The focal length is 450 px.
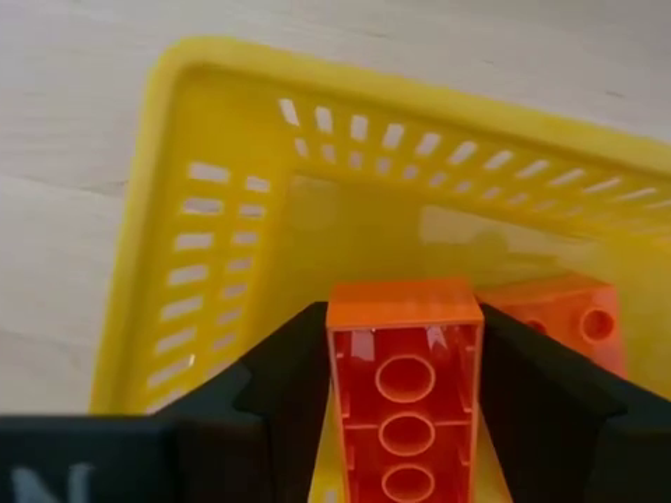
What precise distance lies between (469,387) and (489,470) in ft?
0.18

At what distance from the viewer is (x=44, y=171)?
13.3 centimetres

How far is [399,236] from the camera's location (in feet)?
0.42

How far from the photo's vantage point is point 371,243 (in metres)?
0.13

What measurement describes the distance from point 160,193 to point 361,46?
0.248 feet

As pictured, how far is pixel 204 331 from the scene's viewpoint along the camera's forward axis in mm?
109

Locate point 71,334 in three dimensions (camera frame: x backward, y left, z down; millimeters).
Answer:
(-136, 77, 24)

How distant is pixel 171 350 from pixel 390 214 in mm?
67

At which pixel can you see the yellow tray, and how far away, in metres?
[192, 210], 0.089 metres

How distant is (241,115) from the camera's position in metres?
0.09

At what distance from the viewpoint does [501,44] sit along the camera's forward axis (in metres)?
0.12

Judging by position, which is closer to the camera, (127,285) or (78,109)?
(127,285)

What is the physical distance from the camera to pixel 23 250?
0.14m

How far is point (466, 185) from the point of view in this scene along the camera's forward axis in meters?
0.12

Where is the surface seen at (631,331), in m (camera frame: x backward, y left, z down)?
(-0.125, -0.085, 0.023)

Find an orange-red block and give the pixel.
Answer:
[403, 391]

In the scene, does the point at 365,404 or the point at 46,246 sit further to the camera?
the point at 46,246

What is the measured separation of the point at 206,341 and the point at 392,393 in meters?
0.05
